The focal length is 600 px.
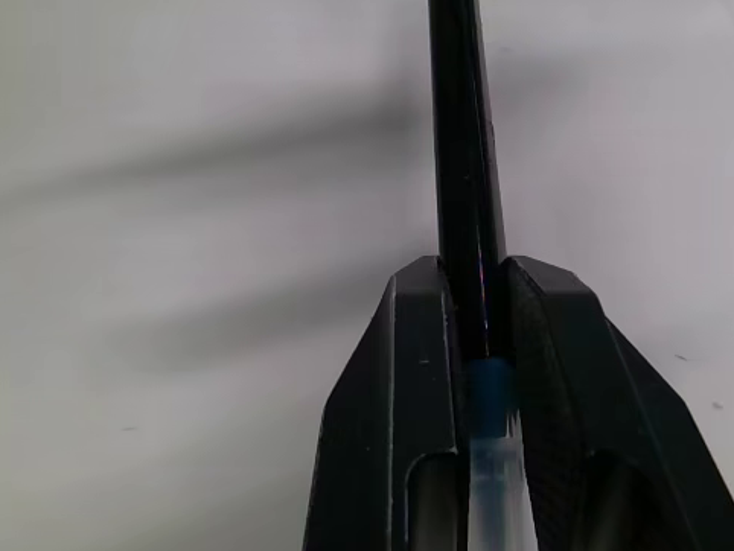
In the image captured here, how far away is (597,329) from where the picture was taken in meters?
0.070

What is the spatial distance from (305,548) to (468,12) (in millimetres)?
99

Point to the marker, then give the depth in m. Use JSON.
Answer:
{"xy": [465, 142], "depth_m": 0.103}

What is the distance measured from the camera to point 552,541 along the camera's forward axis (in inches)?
2.79

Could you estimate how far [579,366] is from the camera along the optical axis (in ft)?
0.217

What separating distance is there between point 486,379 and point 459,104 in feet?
0.163

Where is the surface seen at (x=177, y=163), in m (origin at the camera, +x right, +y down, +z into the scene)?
(-0.053, -0.032, 0.170)

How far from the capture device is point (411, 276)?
0.086m

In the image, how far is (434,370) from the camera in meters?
0.066

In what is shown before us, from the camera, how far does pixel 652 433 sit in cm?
6.1

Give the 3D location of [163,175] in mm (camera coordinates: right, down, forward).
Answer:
(-57, -28, 168)

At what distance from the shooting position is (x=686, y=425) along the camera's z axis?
0.062m

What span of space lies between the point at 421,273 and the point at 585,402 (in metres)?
0.032

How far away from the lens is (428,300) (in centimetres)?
7.5
